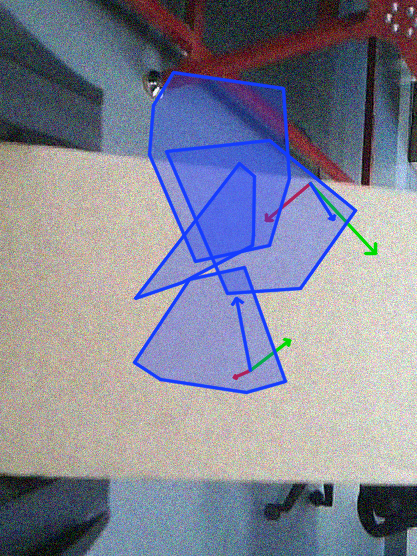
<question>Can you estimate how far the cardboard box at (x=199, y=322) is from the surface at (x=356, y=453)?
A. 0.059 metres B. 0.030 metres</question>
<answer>B</answer>
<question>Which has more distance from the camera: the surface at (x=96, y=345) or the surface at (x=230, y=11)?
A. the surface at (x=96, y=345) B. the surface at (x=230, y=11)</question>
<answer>B</answer>
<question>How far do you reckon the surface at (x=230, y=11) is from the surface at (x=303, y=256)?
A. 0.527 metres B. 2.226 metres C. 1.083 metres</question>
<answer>B</answer>
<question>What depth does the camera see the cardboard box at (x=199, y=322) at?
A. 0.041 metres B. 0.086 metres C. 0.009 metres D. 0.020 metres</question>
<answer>B</answer>
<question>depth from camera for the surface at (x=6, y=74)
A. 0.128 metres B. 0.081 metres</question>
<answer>B</answer>
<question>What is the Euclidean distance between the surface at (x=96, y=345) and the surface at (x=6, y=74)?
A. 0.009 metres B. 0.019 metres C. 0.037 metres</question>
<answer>C</answer>
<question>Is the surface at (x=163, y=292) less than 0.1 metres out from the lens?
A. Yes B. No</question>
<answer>A</answer>
